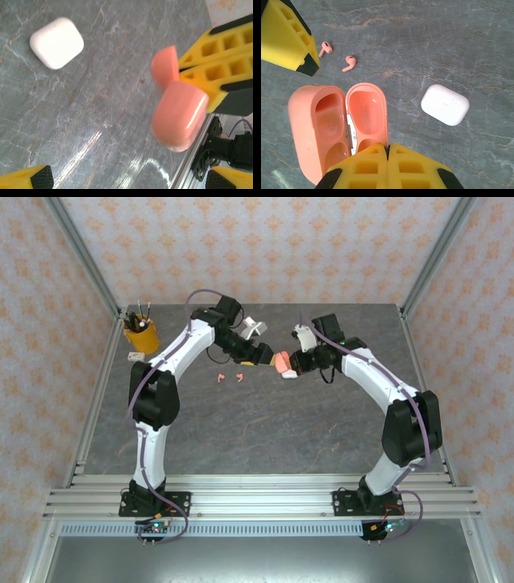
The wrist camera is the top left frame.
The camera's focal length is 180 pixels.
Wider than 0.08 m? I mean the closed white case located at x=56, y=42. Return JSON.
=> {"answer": false}
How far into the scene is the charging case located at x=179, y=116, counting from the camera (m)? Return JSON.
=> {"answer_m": 0.082}
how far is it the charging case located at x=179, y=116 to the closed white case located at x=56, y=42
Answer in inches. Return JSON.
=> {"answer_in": 6.9}
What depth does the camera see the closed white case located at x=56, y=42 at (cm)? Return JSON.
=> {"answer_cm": 20.1}
